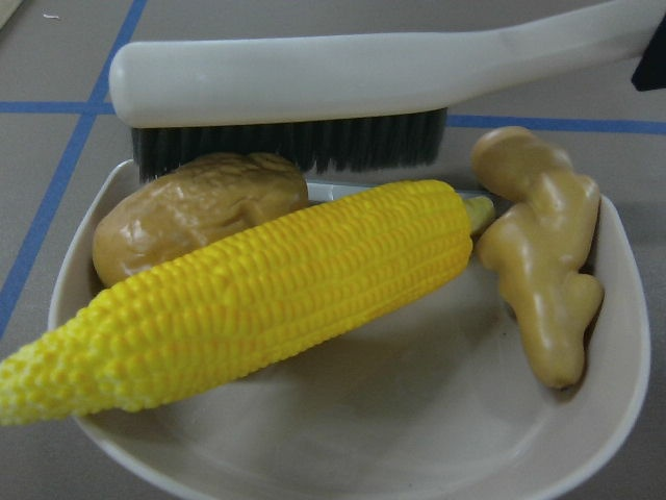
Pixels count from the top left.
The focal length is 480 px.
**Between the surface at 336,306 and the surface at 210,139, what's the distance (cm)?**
8.7 cm

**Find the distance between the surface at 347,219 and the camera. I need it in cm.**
17.8 cm

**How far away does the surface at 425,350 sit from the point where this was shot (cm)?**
21.5 cm

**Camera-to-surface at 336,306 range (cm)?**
17.0 cm

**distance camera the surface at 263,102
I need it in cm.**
16.9 cm

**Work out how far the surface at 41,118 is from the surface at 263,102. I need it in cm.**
20.3 cm

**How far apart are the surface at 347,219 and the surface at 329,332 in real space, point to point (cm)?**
4.2 cm

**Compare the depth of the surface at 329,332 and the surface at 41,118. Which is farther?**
The surface at 41,118

